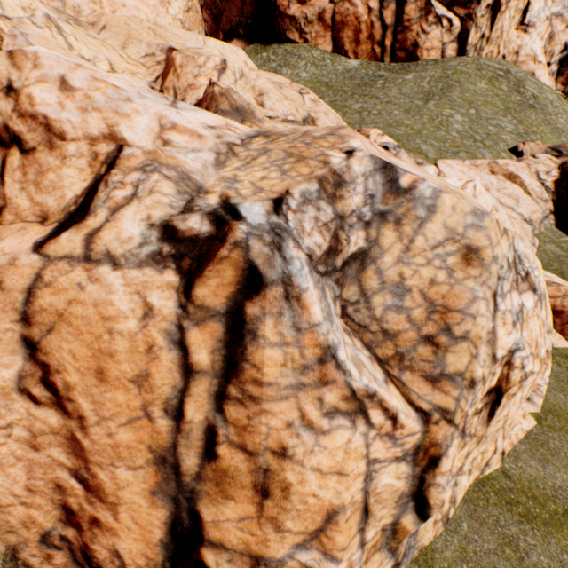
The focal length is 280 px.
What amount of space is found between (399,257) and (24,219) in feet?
23.4

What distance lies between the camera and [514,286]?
565 centimetres

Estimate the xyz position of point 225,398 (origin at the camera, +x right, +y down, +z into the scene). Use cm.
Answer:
(-94, 185, 457)

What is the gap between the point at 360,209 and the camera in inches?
217

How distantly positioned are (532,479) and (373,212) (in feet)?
27.7

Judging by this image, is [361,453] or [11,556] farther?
[11,556]

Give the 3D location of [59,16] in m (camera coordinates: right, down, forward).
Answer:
(-12.48, -14.90, 15.81)

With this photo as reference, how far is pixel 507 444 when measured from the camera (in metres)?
8.00

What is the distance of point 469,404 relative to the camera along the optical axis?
16.9ft

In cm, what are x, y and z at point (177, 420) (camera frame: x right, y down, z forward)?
(-172, 221, 460)

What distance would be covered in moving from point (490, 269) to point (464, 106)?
2951cm

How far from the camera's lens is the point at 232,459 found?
4.60m

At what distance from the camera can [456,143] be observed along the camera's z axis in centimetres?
2148

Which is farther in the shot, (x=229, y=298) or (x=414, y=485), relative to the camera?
(x=414, y=485)

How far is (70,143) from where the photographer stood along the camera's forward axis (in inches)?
207

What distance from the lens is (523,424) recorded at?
27.5 feet

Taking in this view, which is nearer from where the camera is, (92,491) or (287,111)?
(92,491)

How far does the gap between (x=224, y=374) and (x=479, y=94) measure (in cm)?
3735

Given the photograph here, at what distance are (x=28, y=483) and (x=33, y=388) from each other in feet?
6.67

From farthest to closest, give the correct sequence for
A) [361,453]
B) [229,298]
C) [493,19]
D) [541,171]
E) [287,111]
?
[493,19]
[541,171]
[287,111]
[361,453]
[229,298]

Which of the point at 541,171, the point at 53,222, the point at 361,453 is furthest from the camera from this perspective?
the point at 541,171

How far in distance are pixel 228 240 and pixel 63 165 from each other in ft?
12.2

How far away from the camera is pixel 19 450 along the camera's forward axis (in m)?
5.16
